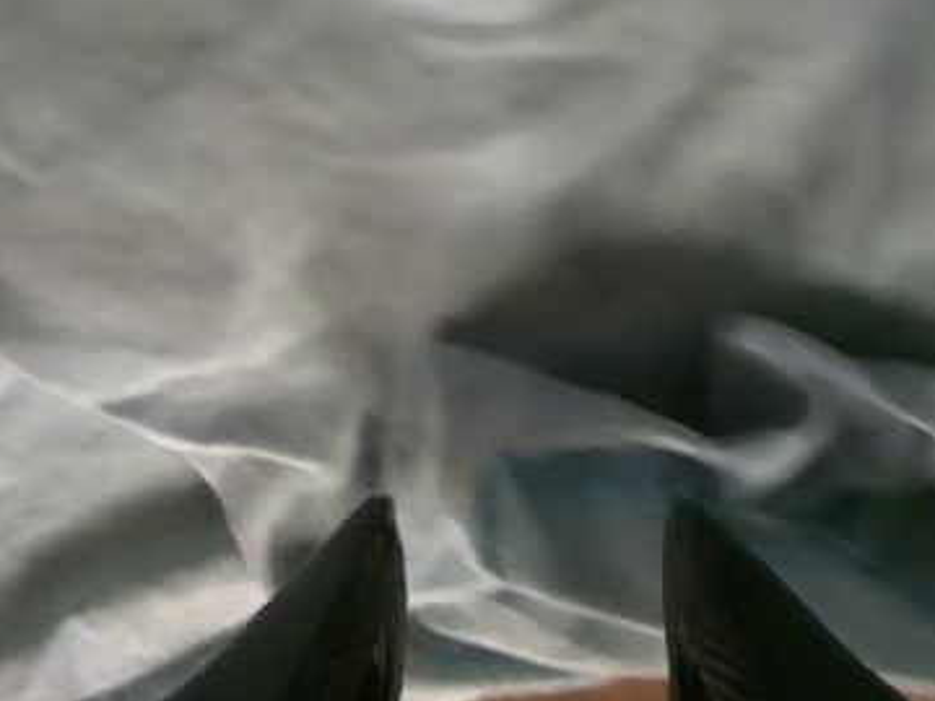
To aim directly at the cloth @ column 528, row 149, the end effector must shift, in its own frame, up.
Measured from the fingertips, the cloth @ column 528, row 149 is 44 millimeters away.
